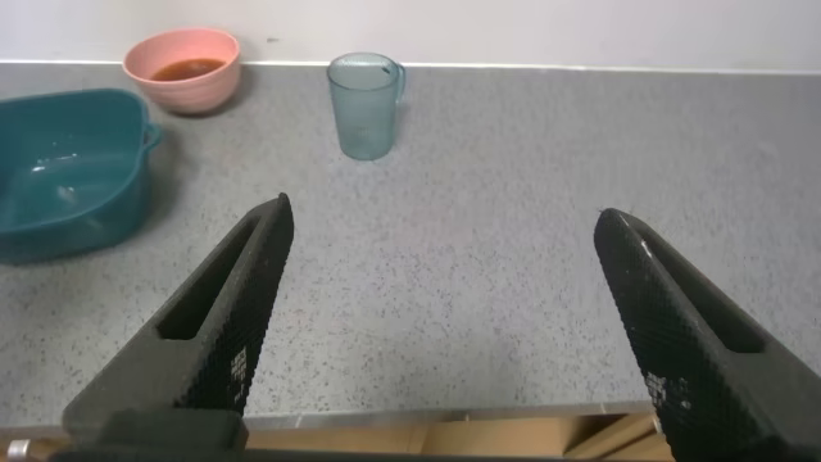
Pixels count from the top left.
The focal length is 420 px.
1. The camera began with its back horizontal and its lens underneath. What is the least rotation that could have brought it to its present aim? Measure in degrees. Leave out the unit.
39
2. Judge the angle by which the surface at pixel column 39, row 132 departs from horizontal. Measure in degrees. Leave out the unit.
71
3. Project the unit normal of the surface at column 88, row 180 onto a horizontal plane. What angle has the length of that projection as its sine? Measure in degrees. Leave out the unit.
6
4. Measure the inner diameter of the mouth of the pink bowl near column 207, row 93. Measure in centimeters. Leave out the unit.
13.8
